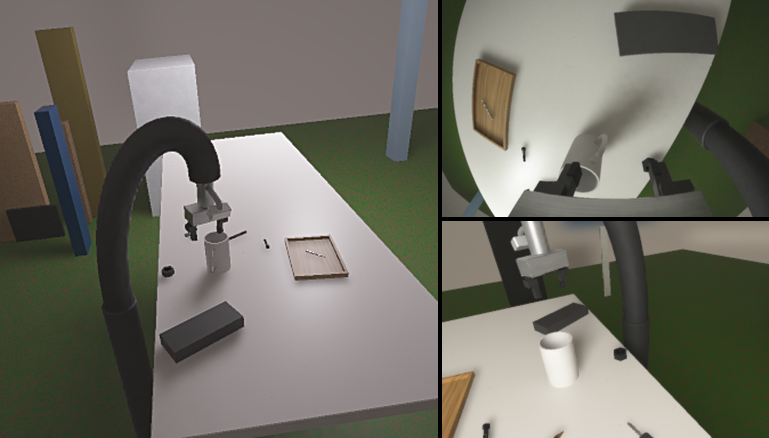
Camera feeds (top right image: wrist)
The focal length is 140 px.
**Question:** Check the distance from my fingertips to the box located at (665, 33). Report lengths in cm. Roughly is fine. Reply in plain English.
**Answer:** The Euclidean distance from the gripper fingertips to the box located at (665, 33) is 21 centimeters.

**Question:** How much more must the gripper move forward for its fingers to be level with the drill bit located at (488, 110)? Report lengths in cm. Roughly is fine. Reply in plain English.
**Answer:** Depth-wise, along the approach, the drill bit located at (488, 110) lies in front of the fingers by 15 centimeters.

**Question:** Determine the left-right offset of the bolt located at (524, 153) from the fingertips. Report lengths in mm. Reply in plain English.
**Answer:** The off-center distance of the bolt located at (524, 153) from the gripper centerline is 244 millimeters to the left.

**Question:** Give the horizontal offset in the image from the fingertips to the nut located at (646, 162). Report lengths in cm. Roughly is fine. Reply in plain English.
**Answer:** To be in line with the nut located at (646, 162), the fingertips should slide 6 centimeters to the right.

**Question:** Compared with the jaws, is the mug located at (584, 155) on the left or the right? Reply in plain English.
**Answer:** Compared with the jaws, the mug located at (584, 155) is off to the left.

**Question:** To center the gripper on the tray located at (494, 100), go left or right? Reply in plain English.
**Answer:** With respect to the fingers, the tray located at (494, 100) is located on the left.

